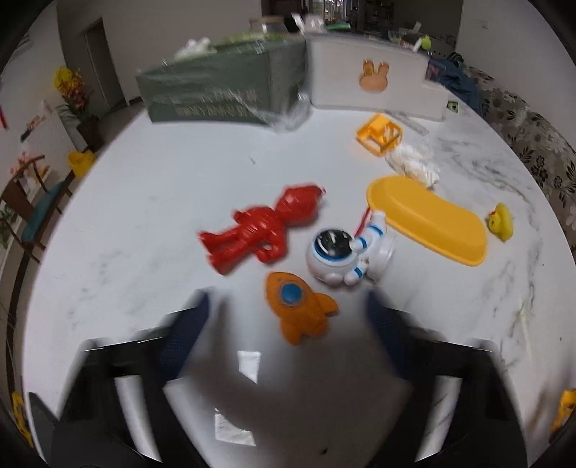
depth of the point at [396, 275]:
13.3cm
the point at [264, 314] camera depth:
12.2cm
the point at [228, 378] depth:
10.1cm
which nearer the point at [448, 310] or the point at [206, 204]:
the point at [448, 310]
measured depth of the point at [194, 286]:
13.3cm
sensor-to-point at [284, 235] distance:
13.9cm
